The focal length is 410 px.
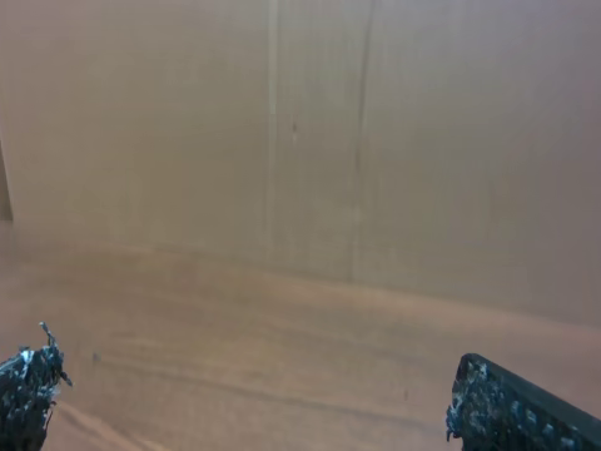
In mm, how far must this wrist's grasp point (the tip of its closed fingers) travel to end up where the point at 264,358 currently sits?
381

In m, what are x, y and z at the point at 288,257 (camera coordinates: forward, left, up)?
(0.682, 0.021, -0.053)

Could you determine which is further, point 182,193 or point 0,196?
point 0,196

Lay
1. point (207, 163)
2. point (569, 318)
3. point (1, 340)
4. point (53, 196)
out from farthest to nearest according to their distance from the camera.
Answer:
point (53, 196) > point (207, 163) > point (569, 318) > point (1, 340)

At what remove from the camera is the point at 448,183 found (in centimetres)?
56.9

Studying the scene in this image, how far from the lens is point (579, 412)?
2.79 inches

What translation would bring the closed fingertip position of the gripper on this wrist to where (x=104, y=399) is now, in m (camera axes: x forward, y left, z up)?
(0.289, 0.184, -0.138)

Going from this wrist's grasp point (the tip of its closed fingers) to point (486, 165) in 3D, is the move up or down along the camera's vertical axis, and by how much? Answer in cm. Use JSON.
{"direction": "up", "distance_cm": 11.1}

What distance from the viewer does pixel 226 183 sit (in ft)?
2.249

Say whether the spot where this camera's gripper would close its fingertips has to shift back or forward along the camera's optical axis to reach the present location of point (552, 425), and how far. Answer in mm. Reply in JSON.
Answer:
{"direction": "back", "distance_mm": 25}

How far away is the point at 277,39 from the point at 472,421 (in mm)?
596

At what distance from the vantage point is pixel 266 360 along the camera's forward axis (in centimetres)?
45.4

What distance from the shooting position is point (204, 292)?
0.604 m

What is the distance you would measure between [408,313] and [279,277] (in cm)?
20.6

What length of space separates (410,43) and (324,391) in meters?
0.436

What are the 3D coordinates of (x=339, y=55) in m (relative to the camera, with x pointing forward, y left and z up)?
(0.570, -0.054, 0.236)

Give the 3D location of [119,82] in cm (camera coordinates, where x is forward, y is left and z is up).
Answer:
(70.7, 33.0, 26.2)

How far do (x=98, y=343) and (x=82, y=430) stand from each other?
0.139 m

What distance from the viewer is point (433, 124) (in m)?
0.555

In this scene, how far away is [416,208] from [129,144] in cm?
52.1

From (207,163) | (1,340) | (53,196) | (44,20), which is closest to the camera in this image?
(1,340)

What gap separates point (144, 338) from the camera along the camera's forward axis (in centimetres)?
48.4

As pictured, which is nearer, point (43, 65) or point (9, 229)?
point (43, 65)

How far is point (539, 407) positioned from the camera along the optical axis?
0.240 ft

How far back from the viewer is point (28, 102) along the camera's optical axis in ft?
2.634

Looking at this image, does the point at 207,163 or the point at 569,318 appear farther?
the point at 207,163

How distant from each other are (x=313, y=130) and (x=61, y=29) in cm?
53.6
